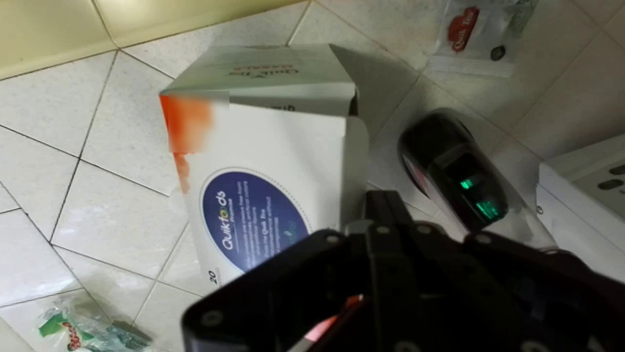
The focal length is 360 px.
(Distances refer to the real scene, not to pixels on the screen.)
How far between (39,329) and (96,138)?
0.24 meters

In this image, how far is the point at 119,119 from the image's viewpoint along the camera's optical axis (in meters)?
0.30

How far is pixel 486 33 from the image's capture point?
0.930 feet

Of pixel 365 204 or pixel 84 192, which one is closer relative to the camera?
pixel 365 204

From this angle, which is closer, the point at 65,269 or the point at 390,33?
the point at 390,33

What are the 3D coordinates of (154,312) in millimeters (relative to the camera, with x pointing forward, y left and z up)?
(419, 189, -157)

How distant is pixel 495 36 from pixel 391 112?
9.9 centimetres

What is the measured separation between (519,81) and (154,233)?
1.224ft

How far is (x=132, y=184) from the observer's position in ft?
1.09

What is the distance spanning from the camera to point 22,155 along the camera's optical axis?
12.26 inches

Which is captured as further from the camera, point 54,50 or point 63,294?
point 63,294

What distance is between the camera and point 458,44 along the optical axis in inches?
11.43

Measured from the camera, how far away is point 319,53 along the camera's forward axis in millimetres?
245

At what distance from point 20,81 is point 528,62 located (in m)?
0.41

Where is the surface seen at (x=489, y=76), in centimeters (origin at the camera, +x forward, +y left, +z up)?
(30.9, -15.0, 8.7)

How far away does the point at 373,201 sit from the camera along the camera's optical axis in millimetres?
155

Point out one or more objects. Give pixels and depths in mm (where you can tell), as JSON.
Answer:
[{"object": "Quik Tea carton", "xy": [268, 156]}, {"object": "bench", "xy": [112, 210], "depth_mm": 346}, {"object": "crumpled clear plastic wrapper", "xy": [88, 327]}, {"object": "black-capped bottle", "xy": [454, 165], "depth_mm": 254}]

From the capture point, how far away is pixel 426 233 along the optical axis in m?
0.13
